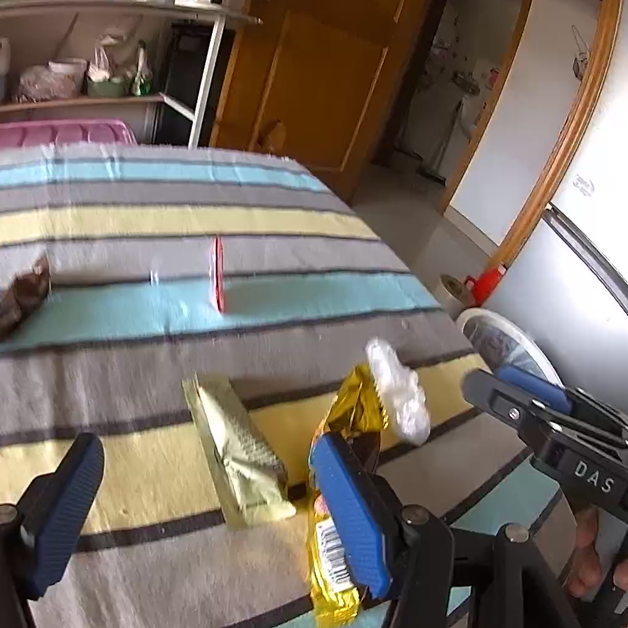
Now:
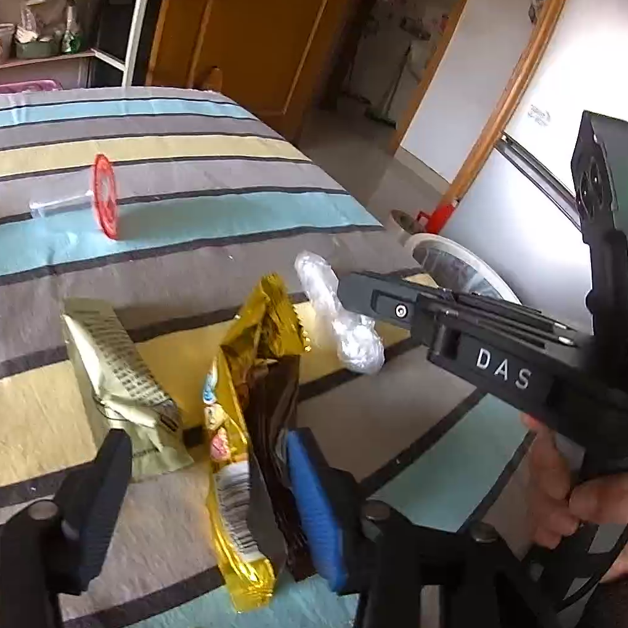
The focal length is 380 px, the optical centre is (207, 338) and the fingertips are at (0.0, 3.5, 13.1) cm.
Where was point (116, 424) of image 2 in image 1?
[234, 480]
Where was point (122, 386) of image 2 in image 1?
[242, 450]
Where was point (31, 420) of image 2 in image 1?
[160, 472]
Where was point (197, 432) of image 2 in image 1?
[299, 489]
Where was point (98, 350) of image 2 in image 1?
[226, 419]
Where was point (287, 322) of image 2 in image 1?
[371, 404]
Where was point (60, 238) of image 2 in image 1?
[173, 308]
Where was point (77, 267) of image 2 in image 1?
[192, 338]
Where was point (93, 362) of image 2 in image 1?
[220, 428]
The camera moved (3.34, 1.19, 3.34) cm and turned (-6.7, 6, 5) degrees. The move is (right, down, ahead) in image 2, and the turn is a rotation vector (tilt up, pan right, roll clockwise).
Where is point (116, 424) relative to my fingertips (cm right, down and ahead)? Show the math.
In image 1: (234, 480)
Lens distortion: small
With the camera's turn undone = (234, 480) rotated by (6.7, -6, -5) degrees = (204, 430)
Parallax in x = 204 − 116 = 88 px
Pixels from centre = 204 − 207 = -3 px
Depth = (focal length × move right − pixels from centre × move ahead) / parallax = (380 × 3.34 − (-3) × 3.34) / 88 = (1269.2 − (-10.02)) / 88 = 1279.22 / 88 = 14.5 cm
Right of the camera ≈ -3.6 cm
Down from the camera ≈ 3.4 cm
From the fingertips = (right, down, depth) − fingertips = (-3.6, 3.4, 14.5) − (0.0, 3.5, 13.1) = (-3.6, -0.1, 1.4) cm
Is that point where the fingertips would close? maybe
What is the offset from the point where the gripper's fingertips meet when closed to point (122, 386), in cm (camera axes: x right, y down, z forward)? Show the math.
In image 1: (242, 450)
Lens distortion: small
With the camera's turn undone = (242, 450) rotated by (6.7, -6, -5) degrees = (209, 401)
Parallax in x = 209 − 122 = 87 px
Pixels from centre = 209 − 207 = 2 px
Depth = (focal length × move right − pixels from centre × move ahead) / parallax = (380 × 3.34 − 2 × 3.34) / 87 = (1269.2 − 6.68) / 87 = 1262.52 / 87 = 14.5 cm
Right of the camera = (x − centre x) × depth / focal length = (122 − 207) × 14.5 / 380 = -3.2 cm
Down from the camera = (y − centre y) × depth / focal length = (386 − 338) × 14.5 / 380 = 1.8 cm
From the fingertips = (right, down, depth) − fingertips = (-3.2, 1.8, 14.5) − (0.0, 3.5, 13.1) = (-3.2, -1.7, 1.4) cm
Is that point where the fingertips would close? no
